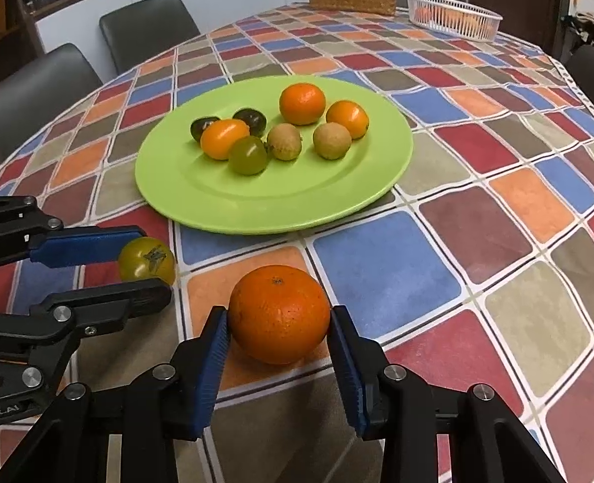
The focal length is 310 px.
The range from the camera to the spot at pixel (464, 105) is 29 cm.
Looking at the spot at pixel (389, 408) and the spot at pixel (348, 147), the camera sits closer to the spot at pixel (389, 408).
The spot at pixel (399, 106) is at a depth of 29 cm.
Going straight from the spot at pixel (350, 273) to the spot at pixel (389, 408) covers 10 cm.
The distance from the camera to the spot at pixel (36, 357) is 7 cm.
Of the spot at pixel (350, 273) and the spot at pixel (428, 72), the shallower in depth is the spot at pixel (350, 273).
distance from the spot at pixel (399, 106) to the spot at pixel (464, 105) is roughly 9 cm
